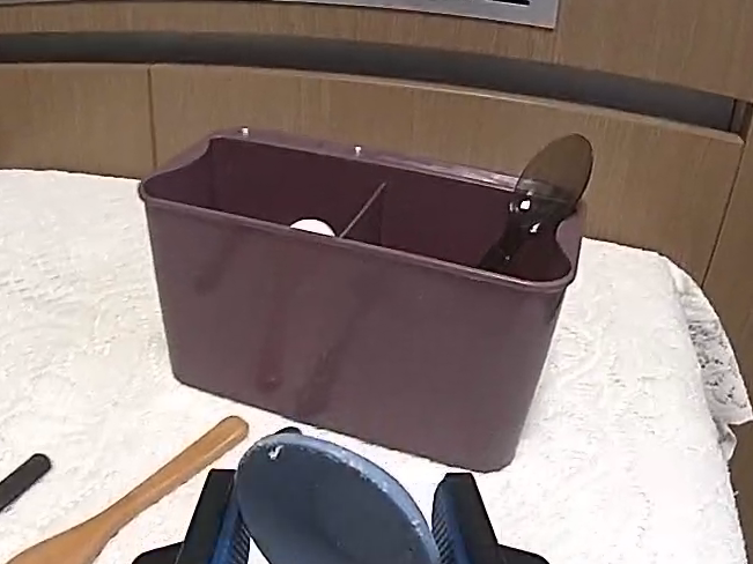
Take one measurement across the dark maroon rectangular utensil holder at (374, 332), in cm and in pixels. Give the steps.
Real size ≈ 17.7 cm
Edge pixels: (148, 224), (550, 341)
Size in the image = √((550 − 148)² + (341 − 224)²) = 419 px
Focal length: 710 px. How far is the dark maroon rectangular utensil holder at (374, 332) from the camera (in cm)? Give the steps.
Distance = focal length × real size / size in the image = 710 × 17.7 / 419 = 30.0 cm
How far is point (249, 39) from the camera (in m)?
0.489
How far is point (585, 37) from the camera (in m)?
0.431
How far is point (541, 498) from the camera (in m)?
0.303
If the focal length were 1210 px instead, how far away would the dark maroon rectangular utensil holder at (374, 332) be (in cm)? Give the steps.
Distance = focal length × real size / size in the image = 1210 × 17.7 / 419 = 51.1 cm
